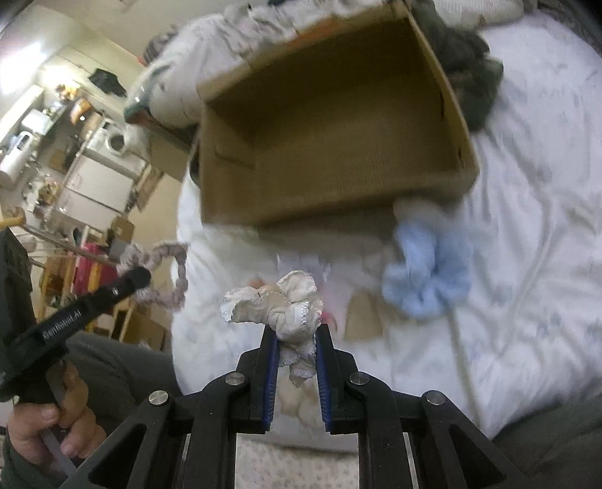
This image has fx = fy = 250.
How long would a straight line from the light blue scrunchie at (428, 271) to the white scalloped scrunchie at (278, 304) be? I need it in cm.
13.1 cm

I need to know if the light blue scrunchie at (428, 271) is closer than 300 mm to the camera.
yes

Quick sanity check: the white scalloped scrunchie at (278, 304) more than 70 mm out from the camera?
yes

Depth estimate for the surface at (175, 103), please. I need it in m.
0.482 m

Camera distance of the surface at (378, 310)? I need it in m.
0.224 m

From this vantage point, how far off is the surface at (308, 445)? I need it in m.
0.212 m

